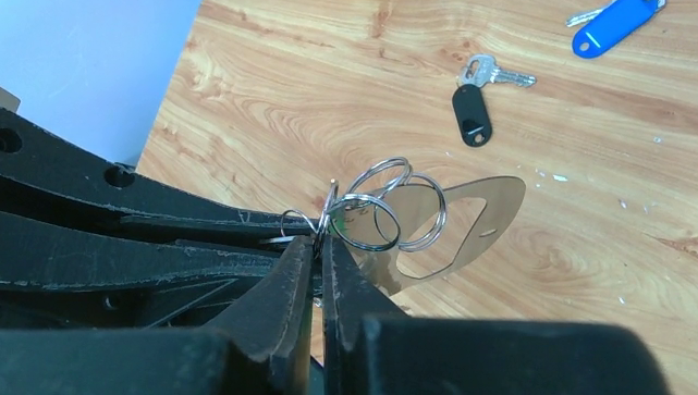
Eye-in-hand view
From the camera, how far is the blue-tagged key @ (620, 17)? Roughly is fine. Roughly 29 cm from the viewpoint.
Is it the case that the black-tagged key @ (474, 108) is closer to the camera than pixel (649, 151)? No
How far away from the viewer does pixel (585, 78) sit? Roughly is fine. I'd say 30 cm.
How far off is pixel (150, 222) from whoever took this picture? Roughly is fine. Roughly 14 cm.
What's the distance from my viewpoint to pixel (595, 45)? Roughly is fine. About 30 cm.
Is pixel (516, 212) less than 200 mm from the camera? No
